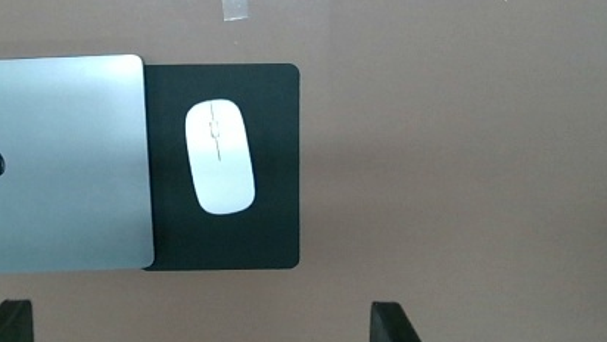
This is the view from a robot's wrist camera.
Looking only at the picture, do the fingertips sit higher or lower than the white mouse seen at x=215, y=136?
Lower.
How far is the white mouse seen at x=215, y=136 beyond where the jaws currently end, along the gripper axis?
Approx. 38.1cm.
